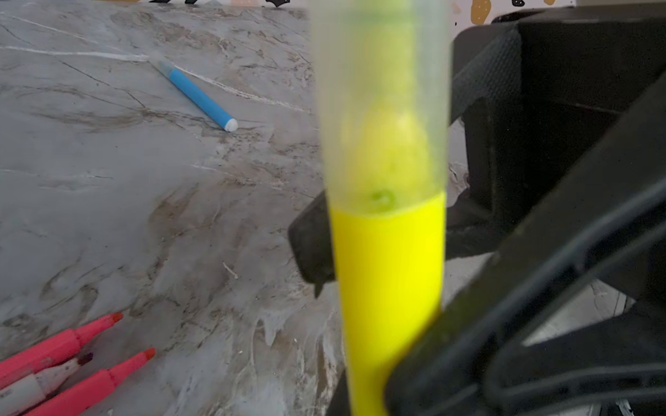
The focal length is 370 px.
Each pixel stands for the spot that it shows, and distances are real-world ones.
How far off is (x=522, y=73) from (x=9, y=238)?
34.8cm

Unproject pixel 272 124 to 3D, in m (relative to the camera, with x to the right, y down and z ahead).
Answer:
(-0.069, -0.096, 0.471)

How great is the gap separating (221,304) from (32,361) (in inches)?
4.12

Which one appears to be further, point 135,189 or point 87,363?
point 135,189

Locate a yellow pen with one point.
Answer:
[387,288]

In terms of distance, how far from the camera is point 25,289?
289mm

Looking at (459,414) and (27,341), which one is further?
(27,341)

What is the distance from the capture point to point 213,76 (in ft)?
1.63

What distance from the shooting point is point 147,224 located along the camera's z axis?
0.34m

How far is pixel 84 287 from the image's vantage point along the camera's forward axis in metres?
0.30

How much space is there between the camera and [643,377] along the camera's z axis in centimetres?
6.3

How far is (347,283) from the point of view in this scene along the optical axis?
0.182ft

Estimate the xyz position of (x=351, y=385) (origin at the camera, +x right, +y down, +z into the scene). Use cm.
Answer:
(0.4, 2.7, 6.3)

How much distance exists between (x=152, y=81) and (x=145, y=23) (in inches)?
4.68

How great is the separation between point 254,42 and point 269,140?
0.687 feet

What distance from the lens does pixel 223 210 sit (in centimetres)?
37.1

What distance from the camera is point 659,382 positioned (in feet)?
0.21

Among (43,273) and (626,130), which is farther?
(43,273)
